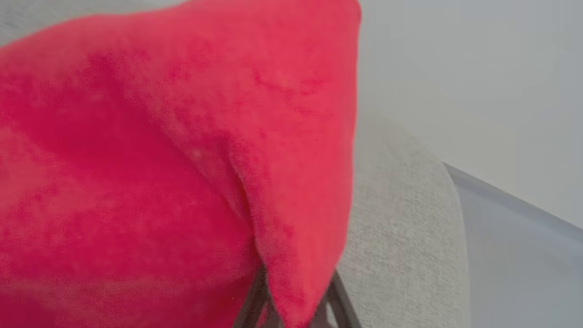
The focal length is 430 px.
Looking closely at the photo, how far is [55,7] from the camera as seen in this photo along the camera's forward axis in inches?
10.46

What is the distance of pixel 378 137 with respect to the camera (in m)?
0.34

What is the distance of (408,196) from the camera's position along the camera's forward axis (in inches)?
13.13

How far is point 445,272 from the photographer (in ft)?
1.05

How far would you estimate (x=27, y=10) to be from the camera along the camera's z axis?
0.26m

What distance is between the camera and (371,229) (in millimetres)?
300
